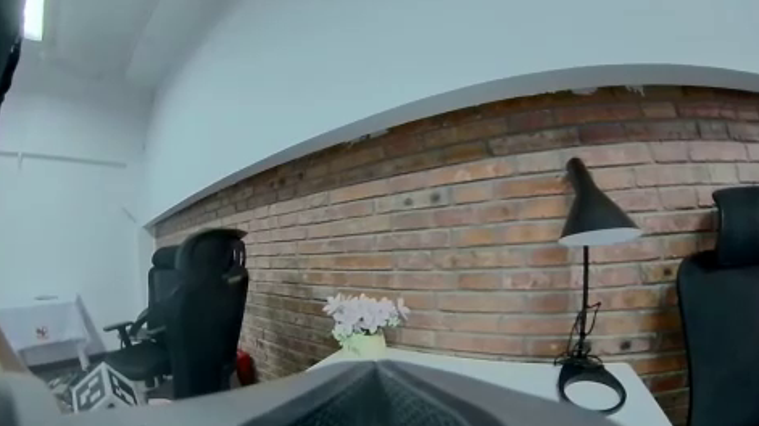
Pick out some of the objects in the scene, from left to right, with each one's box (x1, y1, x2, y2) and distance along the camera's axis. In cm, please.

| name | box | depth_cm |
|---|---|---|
| black office chair | [105, 229, 248, 399] | 58.9 |
| red fire extinguisher | [235, 350, 258, 387] | 117.5 |
| white vase | [342, 331, 387, 360] | 65.4 |
| black desk lamp | [556, 158, 641, 415] | 30.9 |

